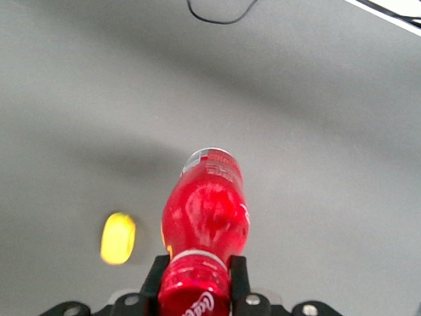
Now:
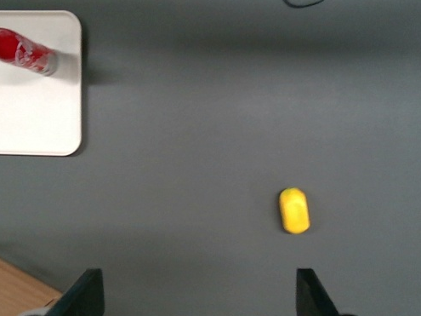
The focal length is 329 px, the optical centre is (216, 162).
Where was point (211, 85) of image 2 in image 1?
[74, 69]
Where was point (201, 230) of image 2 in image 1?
[14, 222]
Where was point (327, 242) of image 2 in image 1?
hidden
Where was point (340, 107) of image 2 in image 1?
[207, 147]
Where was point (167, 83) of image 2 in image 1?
[24, 46]
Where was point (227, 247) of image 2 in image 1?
[38, 249]
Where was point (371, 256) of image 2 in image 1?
hidden
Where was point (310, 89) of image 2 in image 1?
[183, 116]
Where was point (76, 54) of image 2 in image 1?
out of view
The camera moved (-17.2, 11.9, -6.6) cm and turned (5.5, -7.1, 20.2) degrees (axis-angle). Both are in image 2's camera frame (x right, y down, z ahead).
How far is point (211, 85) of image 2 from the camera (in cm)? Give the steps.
Same point in image 1: (74, 69)
Lens distortion: small
Without the rotation = (74, 69) rotated by (-5.5, 7.1, -20.2) degrees = (105, 149)
Disparity in x = 105 - 211 = -106 px
Pixels from centre = 105 - 216 = -111 px
Depth = (focal length · move right - pixels from centre · move ahead) / disparity = (329 · (-17.2) - (-111) · (-6.6)) / (-106) = (-5658.8 - 732.6) / (-106) = -6391.4 / (-106) = 60.3 cm
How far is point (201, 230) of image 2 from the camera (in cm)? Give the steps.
Same point in image 1: (14, 222)
Lens distortion: small
Without the rotation = (14, 222) rotated by (-5.5, 7.1, -20.2) degrees = (97, 308)
Disparity in x = 97 - 201 = -104 px
Pixels from centre = 97 - 216 = -119 px
Depth = (focal length · move right - pixels from centre · move ahead) / disparity = (329 · (-17.2) - (-119) · (-6.6)) / (-104) = (-5658.8 - 785.4) / (-104) = -6444.2 / (-104) = 62.0 cm
